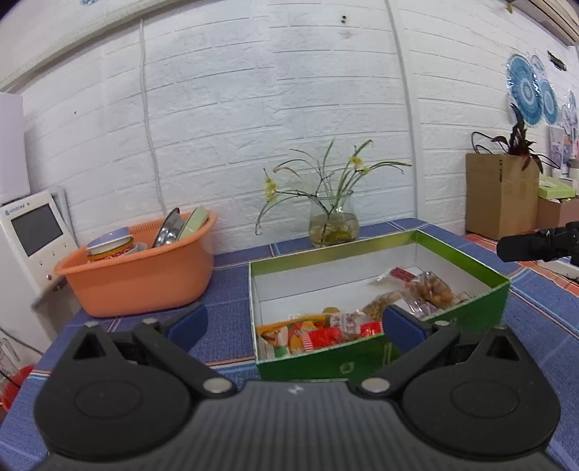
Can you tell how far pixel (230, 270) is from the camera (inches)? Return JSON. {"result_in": 21.7}
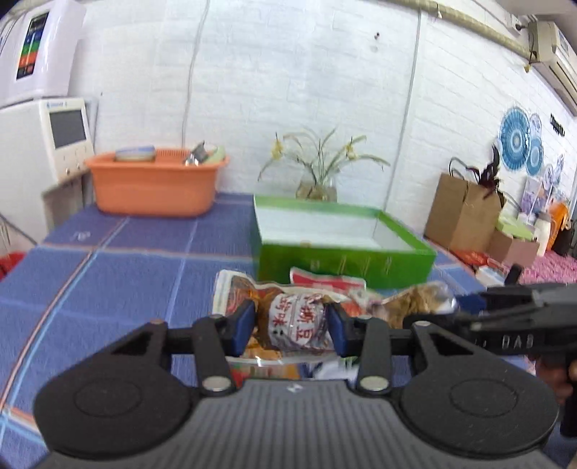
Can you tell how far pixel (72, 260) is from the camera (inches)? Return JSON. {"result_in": 12.0}
